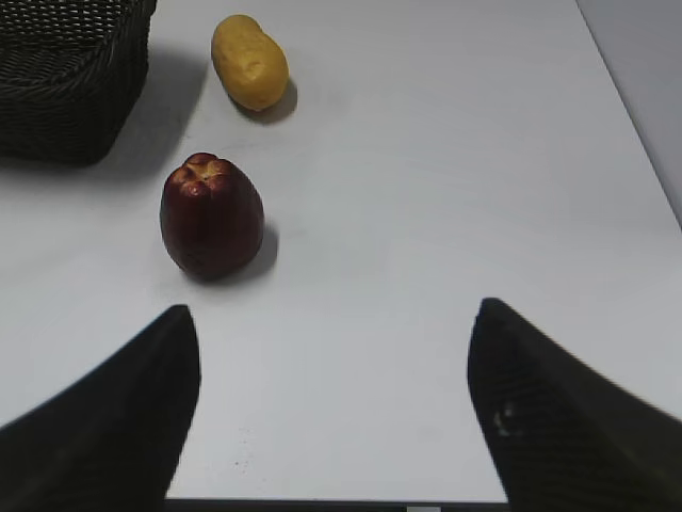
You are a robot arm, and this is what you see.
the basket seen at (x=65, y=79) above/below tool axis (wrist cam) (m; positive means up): 0.02
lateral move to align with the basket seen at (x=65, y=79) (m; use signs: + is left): 0.18
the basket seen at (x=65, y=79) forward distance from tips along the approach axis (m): 0.27
